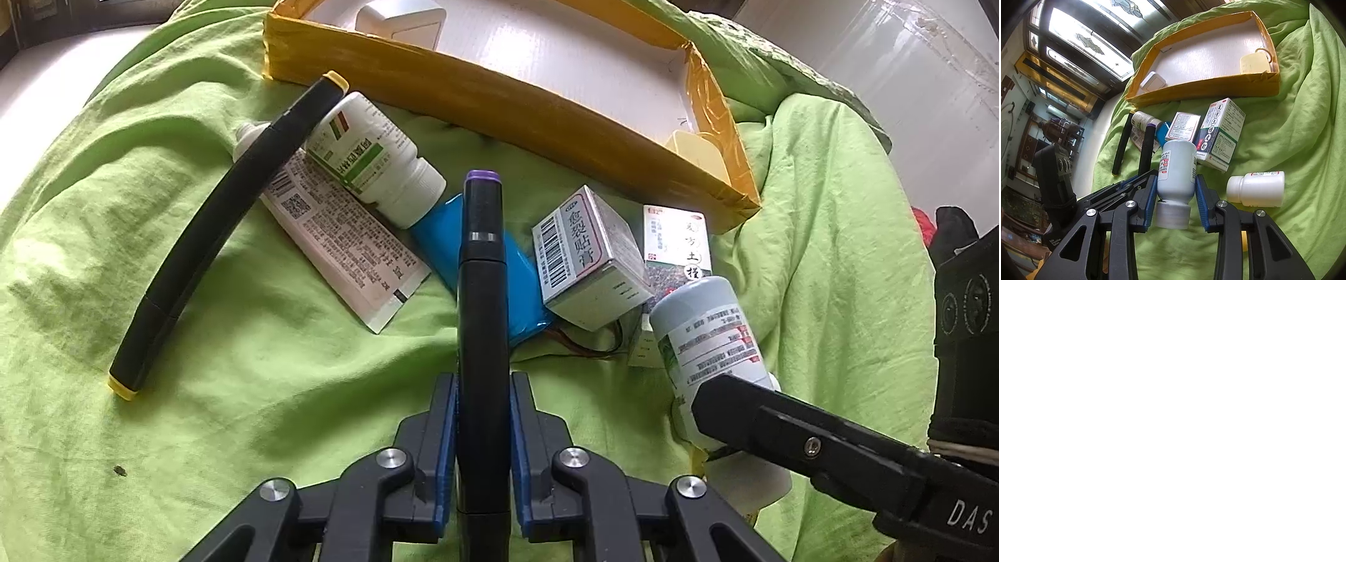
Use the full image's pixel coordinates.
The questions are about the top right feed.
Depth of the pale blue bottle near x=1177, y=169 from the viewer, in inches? Estimated at 4.0 in.
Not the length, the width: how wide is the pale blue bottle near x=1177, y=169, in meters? Maybe 0.030 m.
